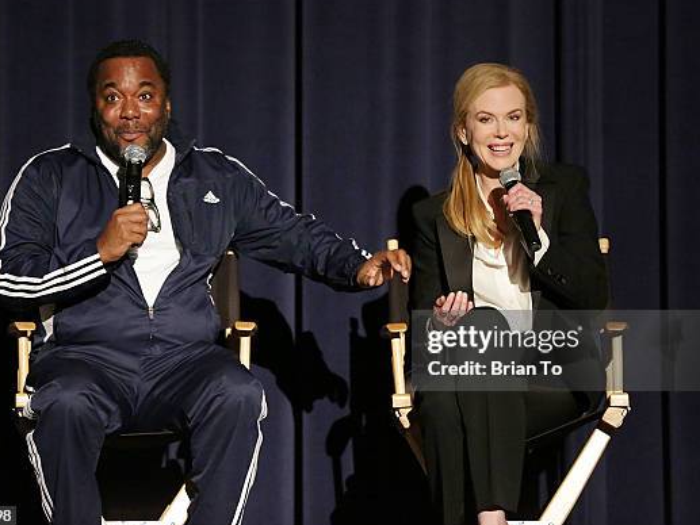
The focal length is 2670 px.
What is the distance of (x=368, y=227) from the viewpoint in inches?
293

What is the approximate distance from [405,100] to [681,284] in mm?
923

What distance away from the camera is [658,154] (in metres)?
7.49

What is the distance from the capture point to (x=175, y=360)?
5893 mm

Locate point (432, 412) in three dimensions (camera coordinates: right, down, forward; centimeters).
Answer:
(17, 31, 558)

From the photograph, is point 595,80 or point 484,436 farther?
point 595,80

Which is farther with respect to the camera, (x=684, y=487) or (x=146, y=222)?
(x=684, y=487)

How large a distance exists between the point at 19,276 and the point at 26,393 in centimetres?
26

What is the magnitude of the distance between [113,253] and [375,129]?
2068 mm

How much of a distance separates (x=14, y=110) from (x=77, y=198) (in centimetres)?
137

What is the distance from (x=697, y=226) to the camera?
7.40 metres

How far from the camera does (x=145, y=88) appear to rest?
6075 millimetres

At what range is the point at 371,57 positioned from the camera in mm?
7488

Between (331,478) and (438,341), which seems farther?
(331,478)

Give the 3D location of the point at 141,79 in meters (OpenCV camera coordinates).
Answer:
(-0.47, -0.42, 6.07)

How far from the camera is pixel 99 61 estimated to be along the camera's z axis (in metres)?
6.14

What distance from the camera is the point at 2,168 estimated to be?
24.1 feet

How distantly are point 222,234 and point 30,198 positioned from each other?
51cm

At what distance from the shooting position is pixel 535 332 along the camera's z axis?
19.9 ft

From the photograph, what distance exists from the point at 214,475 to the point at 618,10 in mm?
2616

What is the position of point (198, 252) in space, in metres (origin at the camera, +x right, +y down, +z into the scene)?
(-0.35, -0.02, 6.14)
